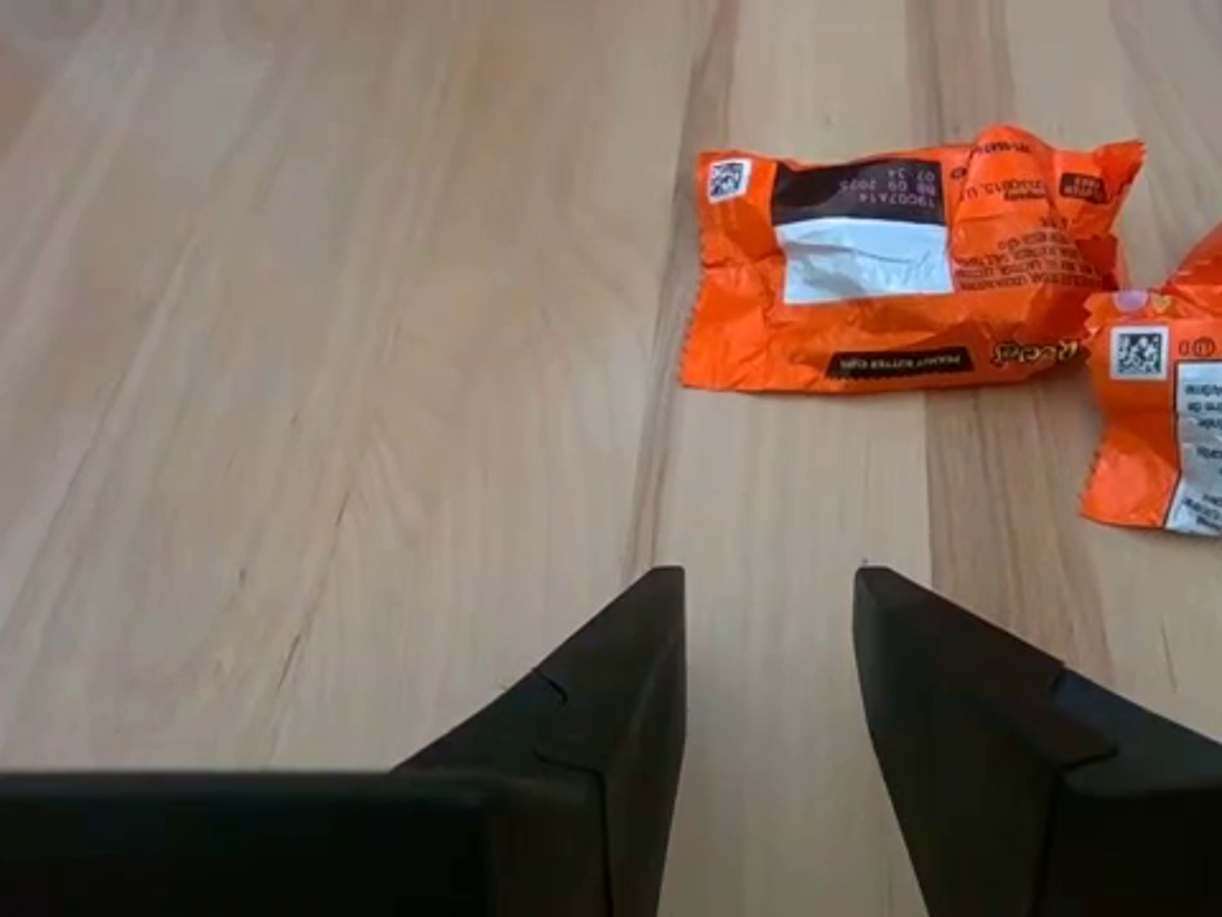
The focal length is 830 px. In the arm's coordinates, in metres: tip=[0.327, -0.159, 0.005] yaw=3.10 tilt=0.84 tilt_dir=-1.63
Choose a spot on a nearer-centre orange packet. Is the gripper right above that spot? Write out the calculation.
Nearer-centre orange packet: pixel (910, 261)
Going straight down, the gripper lands at: (768, 643)
Offset right in the picture ≈ 0.024 m
Offset up in the picture ≈ 0.059 m
Picture right, in the arm's axes = (cos(yaw), sin(yaw)) = (cos(3.10), sin(3.10)) = (-0.999, 0.042)
Picture up, in the arm's axes = (-sin(yaw), cos(yaw)) = (-0.042, -0.999)
Move = offset right * picture right + offset up * picture up = 0.024 * (-0.999, 0.042) + 0.059 * (-0.042, -0.999) = (-0.026, -0.058) m
New position = tip + move = (0.327, -0.159) + (-0.026, -0.058) = (0.301, -0.217) m
Length of the move = sqrt((-0.026)^2 + (-0.058)^2) = 0.064 m
Lined up (within 0.02 m)? 0.064 >= 0.02, so no
